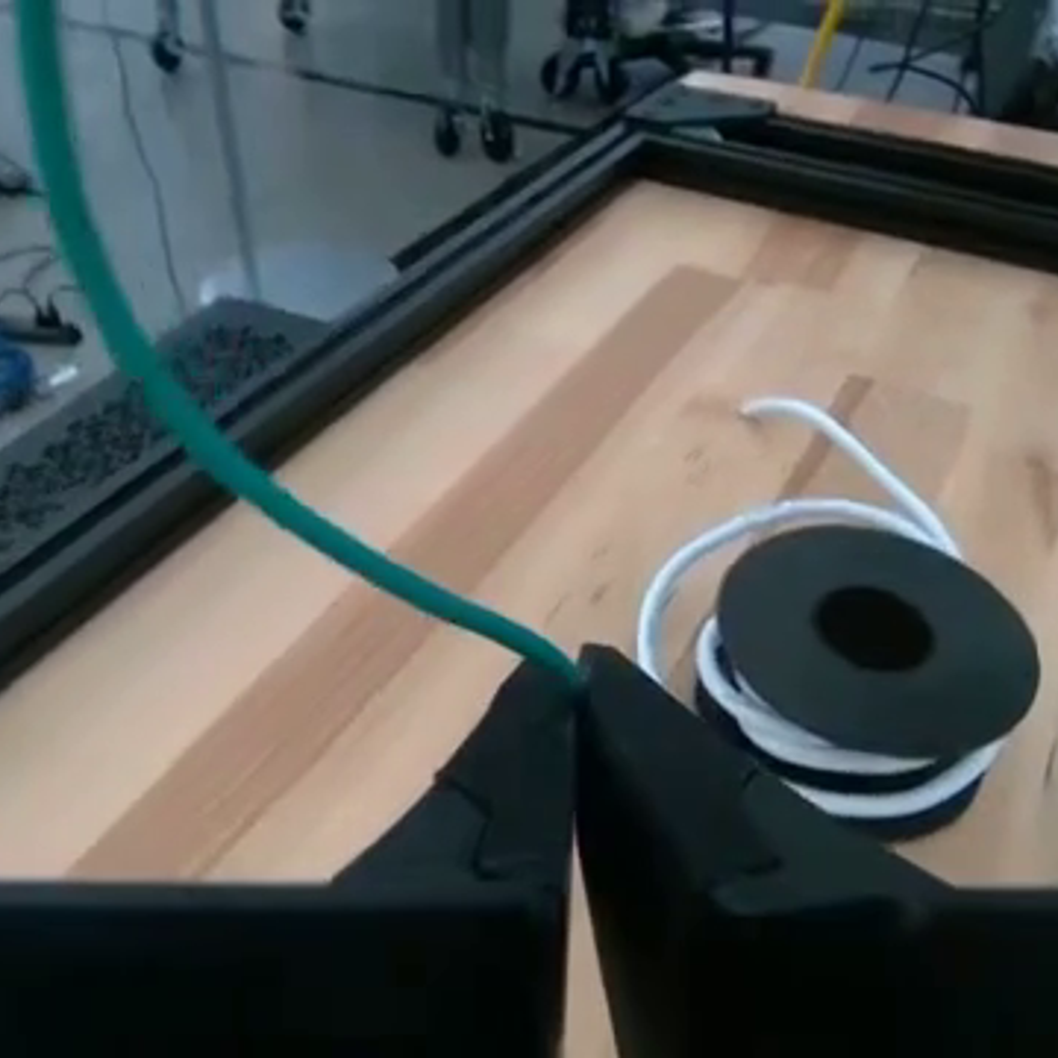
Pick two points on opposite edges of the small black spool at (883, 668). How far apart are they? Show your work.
Real span: about 6.4 cm
Edges: (720, 629), (1031, 704)
Span in the image = sqrt((1031 - 720)^2 + (704 - 629)^2) = 320 px
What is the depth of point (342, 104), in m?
2.71
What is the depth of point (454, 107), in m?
2.48
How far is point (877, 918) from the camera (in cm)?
4.0
